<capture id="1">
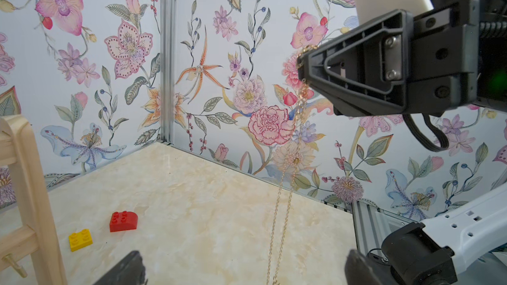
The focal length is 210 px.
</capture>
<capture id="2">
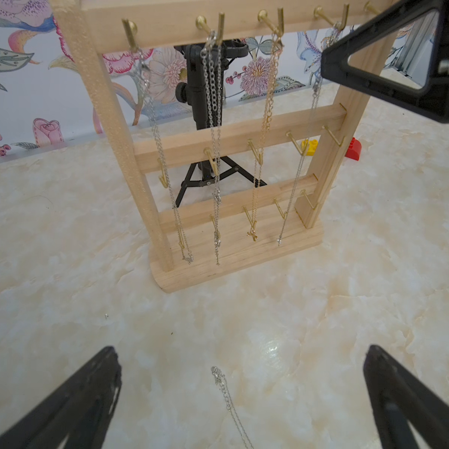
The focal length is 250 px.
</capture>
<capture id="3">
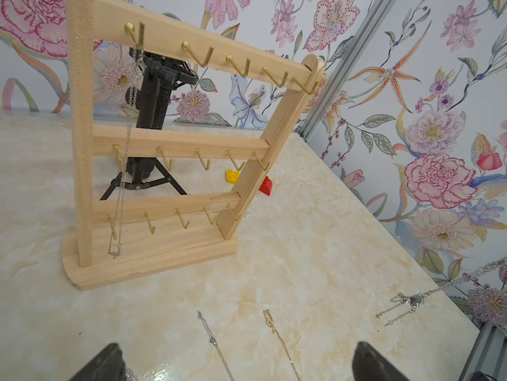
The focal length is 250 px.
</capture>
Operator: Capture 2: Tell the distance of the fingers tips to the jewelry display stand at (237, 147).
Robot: About 17.4 centimeters.
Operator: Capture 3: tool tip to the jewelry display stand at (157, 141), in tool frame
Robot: 7.9 centimeters left, 4.0 centimeters up, 18.1 centimeters forward.
